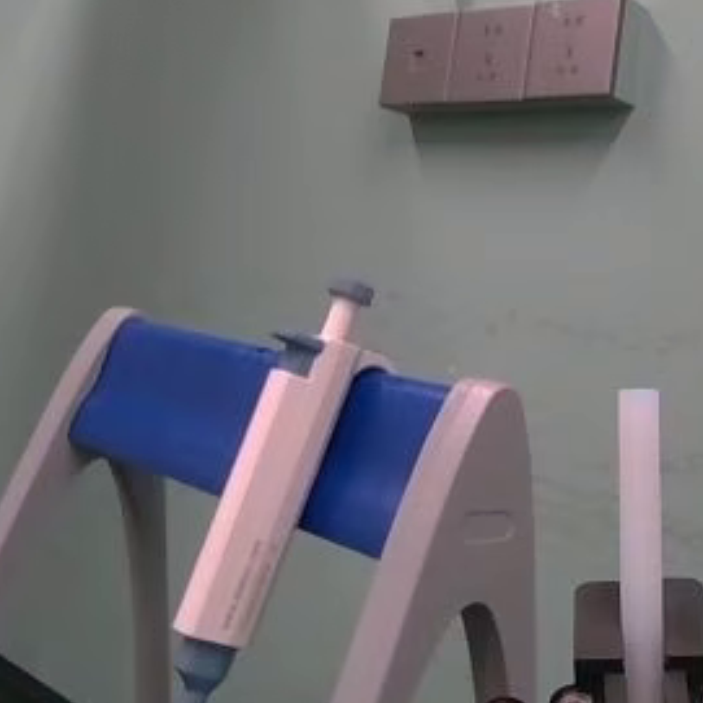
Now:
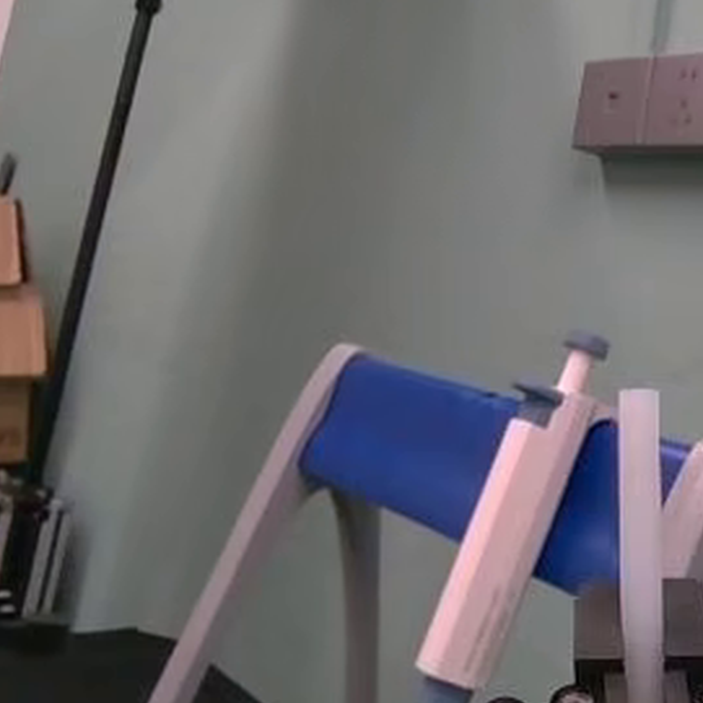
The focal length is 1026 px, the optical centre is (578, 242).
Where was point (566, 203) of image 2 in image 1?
[376, 163]
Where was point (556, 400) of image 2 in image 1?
[316, 348]
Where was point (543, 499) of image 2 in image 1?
[305, 449]
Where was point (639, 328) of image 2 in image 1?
[451, 286]
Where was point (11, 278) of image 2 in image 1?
out of view
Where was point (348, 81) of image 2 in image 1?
[149, 43]
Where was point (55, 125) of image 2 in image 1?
out of view
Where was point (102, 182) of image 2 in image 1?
out of view
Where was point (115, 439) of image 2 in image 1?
out of view
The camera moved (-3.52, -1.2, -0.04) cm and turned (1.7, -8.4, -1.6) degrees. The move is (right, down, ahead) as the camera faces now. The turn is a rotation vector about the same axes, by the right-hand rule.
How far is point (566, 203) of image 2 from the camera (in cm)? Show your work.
In image 1: (376, 163)
Lens distortion: small
With the camera's turn undone = (376, 163) rotated by (-1.7, 8.4, 1.6) degrees = (531, 191)
Disparity in x = 531 - 566 = -35 px
Pixels from centre = 531 - 578 = -47 px
Depth = (focal length * move right - pixels from centre * move ahead) / disparity = (1026 * (-3.52) - (-47) * (-0.04)) / (-35) = (-3611.52 - 1.88) / (-35) = -3613.4 / (-35) = 103.2 cm
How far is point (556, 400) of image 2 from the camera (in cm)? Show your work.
In image 1: (316, 348)
Lens distortion: small
With the camera's turn undone = (316, 348) rotated by (-1.7, 8.4, 1.6) degrees = (468, 371)
Disparity in x = 468 - 556 = -88 px
Pixels from centre = 468 - 578 = -110 px
Depth = (focal length * move right - pixels from centre * move ahead) / disparity = (1026 * (-3.52) - (-110) * (-0.04)) / (-88) = (-3611.52 - 4.4) / (-88) = -3615.92 / (-88) = 41.1 cm
